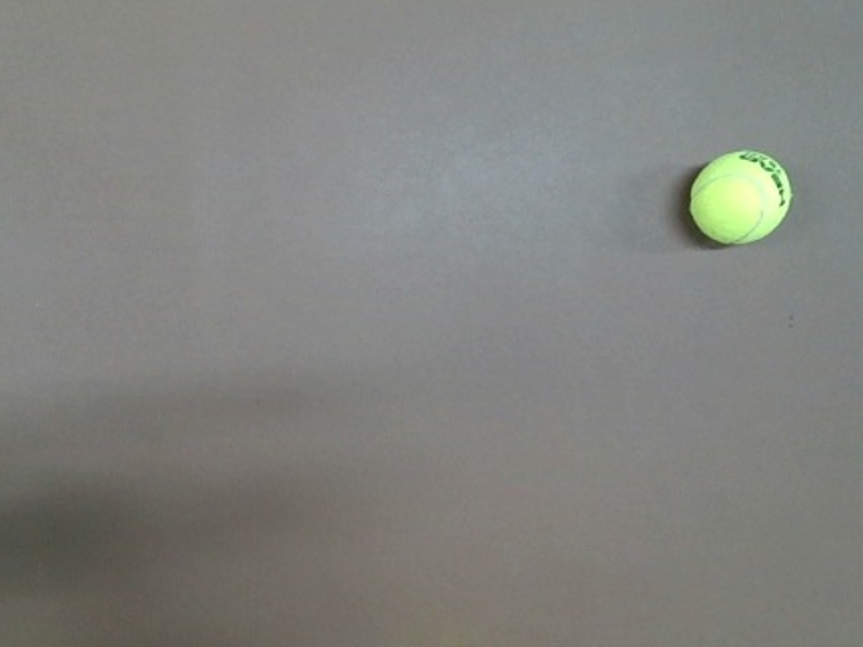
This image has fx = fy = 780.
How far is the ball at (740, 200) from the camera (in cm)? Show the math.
Physical size ≈ 6.3 cm
Endpoints: (740, 152), (740, 242)
Apparent size = 242 - 152 = 90 px
Depth = focal length * physical size / apparent size = 780 * 6.3 / 90 = 54.6 cm
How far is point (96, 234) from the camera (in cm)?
61.3
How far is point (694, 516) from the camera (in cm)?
63.8
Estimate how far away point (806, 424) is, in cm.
62.3
